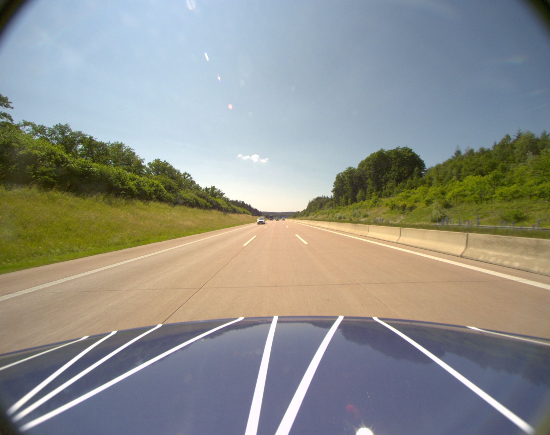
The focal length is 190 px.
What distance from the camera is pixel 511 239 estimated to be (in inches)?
218

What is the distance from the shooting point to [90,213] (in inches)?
641

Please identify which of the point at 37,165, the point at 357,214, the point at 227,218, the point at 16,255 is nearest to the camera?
the point at 16,255

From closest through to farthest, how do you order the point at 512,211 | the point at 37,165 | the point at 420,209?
the point at 37,165, the point at 512,211, the point at 420,209

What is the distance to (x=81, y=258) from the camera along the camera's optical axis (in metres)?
8.79

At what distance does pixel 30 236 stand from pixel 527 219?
45.7m

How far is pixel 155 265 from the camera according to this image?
7.19 m

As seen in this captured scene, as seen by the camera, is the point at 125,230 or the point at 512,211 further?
the point at 512,211

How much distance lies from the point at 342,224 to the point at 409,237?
9.81 metres

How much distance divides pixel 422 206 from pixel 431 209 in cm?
418

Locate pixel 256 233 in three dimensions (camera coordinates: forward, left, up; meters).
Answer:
(20.86, 2.15, -1.44)

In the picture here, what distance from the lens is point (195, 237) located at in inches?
682

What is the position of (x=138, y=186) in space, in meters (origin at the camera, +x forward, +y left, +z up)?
(28.48, 20.25, 4.82)

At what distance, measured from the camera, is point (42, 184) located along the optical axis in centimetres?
1648

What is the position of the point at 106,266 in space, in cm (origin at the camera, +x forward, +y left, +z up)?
(738, 647, -178)

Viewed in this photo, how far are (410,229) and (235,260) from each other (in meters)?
8.84

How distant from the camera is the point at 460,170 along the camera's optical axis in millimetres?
62362

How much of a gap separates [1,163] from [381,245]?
2746cm

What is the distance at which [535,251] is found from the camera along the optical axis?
15.6ft

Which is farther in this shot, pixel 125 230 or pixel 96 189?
pixel 96 189

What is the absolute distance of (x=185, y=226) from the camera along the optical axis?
25817 millimetres

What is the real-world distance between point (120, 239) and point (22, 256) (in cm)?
559

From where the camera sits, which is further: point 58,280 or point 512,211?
point 512,211
